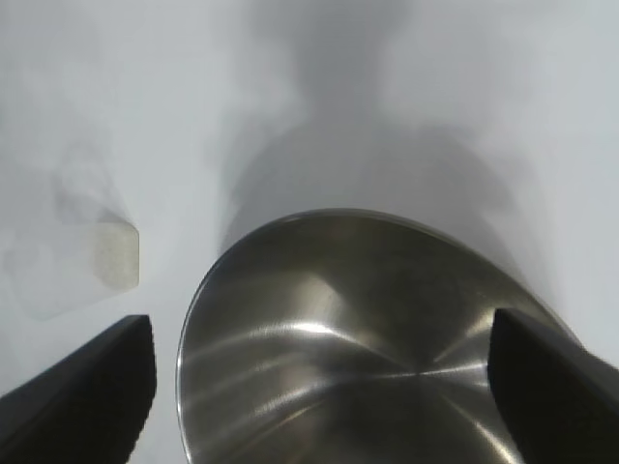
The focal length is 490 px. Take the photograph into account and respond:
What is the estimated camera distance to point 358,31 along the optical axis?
30.4 centimetres

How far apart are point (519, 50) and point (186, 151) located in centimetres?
23.2

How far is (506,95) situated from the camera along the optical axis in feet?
0.87

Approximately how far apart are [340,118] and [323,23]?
2.42 inches

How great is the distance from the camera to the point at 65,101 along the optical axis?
0.43 meters

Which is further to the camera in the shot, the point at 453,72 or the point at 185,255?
the point at 185,255

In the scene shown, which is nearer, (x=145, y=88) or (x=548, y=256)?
(x=548, y=256)

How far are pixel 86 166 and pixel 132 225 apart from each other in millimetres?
74

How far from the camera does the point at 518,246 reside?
26.5 cm

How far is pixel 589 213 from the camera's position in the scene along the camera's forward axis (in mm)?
250

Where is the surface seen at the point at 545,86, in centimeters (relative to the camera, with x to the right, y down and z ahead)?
(12.0, -6.9, 25.8)

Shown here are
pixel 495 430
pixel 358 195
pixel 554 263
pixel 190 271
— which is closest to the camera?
pixel 495 430

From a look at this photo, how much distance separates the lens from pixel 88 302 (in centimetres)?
42.1

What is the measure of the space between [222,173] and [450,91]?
0.17 meters

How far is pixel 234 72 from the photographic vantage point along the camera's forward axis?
1.141ft

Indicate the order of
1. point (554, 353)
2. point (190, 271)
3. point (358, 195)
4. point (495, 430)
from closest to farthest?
point (554, 353) < point (495, 430) < point (358, 195) < point (190, 271)

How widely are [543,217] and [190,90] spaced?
0.25 metres

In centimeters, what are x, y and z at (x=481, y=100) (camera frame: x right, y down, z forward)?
(9.2, -6.6, 27.2)

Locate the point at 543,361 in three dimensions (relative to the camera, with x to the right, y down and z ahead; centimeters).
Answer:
(4.4, 2.7, 9.7)

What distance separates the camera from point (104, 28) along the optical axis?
1.328 feet

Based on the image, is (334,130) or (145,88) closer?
(334,130)

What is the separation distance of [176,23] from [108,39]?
7.1 centimetres

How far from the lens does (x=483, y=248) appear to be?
27.4 centimetres
